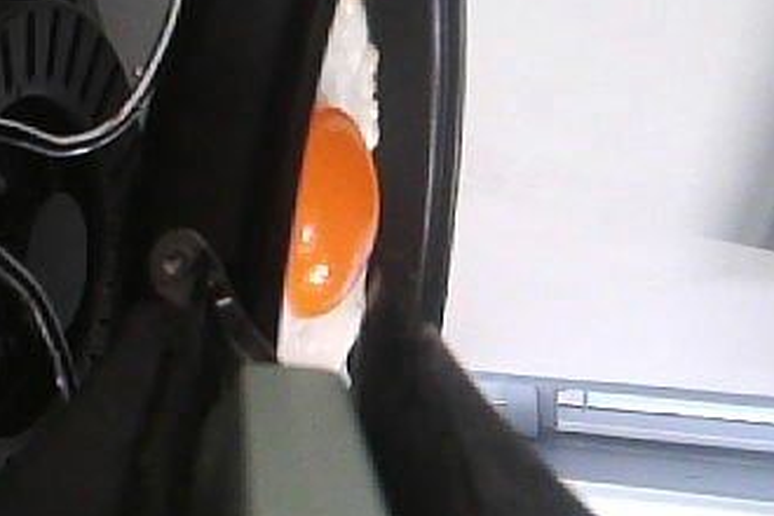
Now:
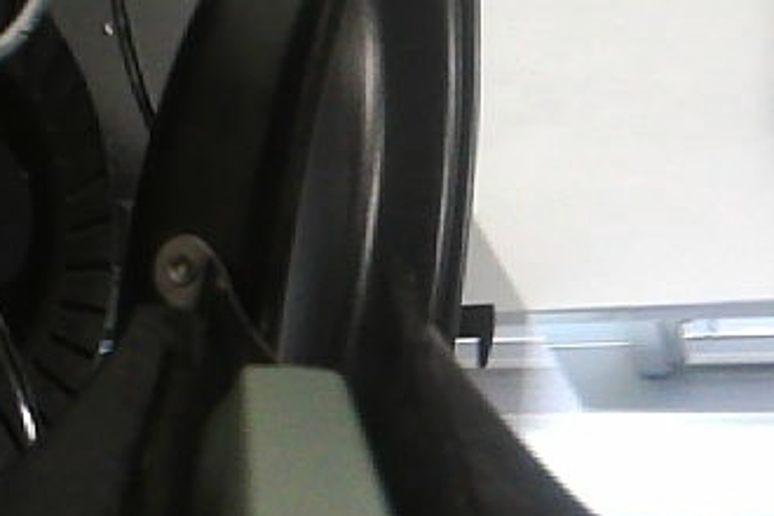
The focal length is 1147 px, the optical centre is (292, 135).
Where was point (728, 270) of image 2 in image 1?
[627, 355]
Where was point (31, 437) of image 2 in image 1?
hidden
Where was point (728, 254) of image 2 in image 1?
[631, 340]
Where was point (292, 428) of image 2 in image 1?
on the gripper
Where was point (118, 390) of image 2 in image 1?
on the gripper
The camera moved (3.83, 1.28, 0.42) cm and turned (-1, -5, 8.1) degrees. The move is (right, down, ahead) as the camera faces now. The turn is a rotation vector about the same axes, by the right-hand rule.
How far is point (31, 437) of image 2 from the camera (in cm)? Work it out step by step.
In image 1: hidden, so can't triangulate
Estimated depth ≈ 25.1 cm
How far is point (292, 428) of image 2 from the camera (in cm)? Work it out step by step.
In image 1: it moves with the camera, so can't triangulate
Estimated depth ≈ 9.6 cm
